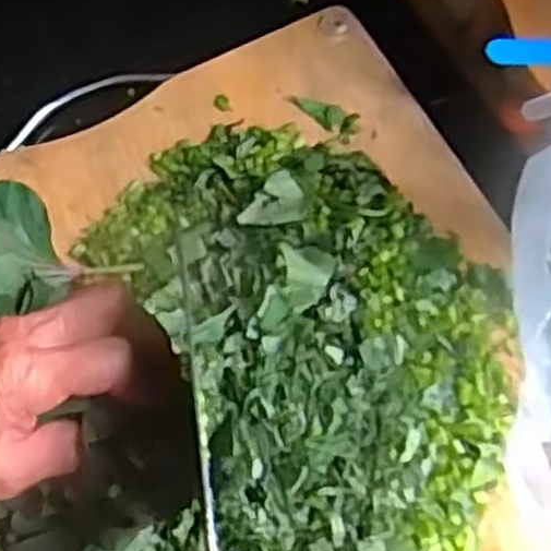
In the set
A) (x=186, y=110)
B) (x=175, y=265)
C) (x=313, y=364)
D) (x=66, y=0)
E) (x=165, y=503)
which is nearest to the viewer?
(x=165, y=503)

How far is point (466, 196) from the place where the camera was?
0.476m

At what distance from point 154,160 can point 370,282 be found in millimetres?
136

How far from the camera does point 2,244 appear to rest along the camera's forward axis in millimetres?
422

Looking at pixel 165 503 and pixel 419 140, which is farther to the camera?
pixel 419 140

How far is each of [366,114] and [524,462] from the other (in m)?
0.238

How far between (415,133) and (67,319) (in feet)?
0.778

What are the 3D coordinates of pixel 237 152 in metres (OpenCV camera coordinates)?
(-0.021, -0.066, 0.465)

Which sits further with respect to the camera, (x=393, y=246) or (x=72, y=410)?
(x=393, y=246)

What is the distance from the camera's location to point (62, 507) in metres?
0.371

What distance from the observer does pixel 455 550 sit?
16.07 inches

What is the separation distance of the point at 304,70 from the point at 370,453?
224 millimetres

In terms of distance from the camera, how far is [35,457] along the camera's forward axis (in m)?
0.338

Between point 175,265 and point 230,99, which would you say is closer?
point 175,265

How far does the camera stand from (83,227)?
0.453m

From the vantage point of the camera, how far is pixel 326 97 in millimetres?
490

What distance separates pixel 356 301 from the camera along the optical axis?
414mm

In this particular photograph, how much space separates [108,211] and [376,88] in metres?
0.166

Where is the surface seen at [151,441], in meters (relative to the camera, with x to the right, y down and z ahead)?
(-0.048, 0.064, 0.339)

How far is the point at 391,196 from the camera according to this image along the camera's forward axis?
1.503 feet

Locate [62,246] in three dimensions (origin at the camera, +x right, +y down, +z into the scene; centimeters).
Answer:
(-11.1, -1.5, 44.8)

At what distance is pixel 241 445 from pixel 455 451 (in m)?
0.102

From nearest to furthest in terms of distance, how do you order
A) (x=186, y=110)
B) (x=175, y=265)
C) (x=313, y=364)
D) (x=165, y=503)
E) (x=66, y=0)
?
(x=165, y=503) → (x=313, y=364) → (x=175, y=265) → (x=186, y=110) → (x=66, y=0)
